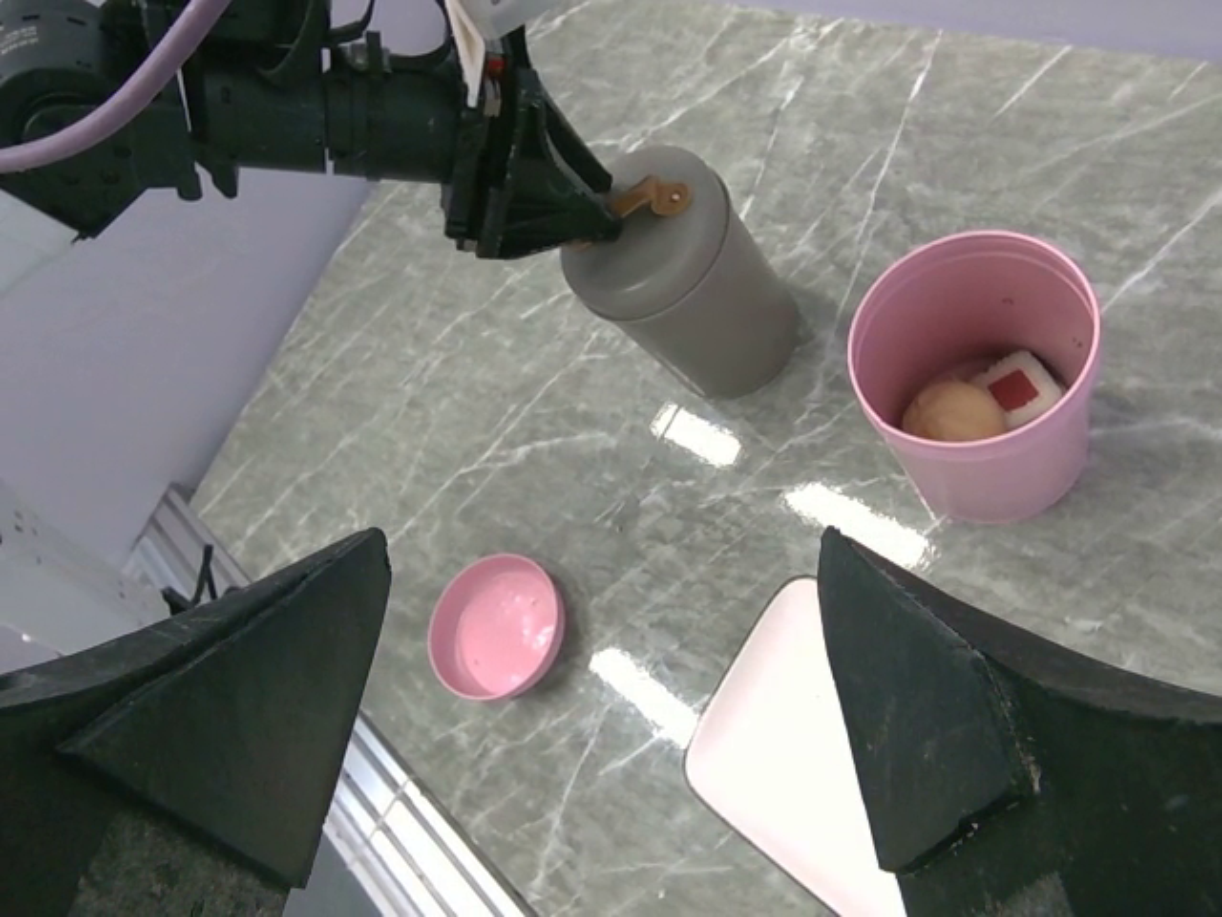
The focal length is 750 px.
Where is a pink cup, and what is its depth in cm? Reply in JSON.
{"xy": [974, 461], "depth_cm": 33.5}
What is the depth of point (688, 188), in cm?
41.7
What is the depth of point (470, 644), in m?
0.591
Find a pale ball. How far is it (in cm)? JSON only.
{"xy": [940, 409], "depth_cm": 43.0}
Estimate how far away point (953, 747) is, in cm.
8.6
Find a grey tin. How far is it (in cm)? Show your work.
Location: (705, 287)
Edge pixels: (637, 345), (736, 214)
Apparent size = sqrt((736 - 637)^2 + (345 - 214)^2) = 164 px
Physical size: about 9.9 cm
Distance = focal length * physical size / apparent size = 750 * 9.9 / 164 = 45.3 cm
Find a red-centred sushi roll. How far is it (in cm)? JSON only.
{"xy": [1022, 388], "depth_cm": 43.4}
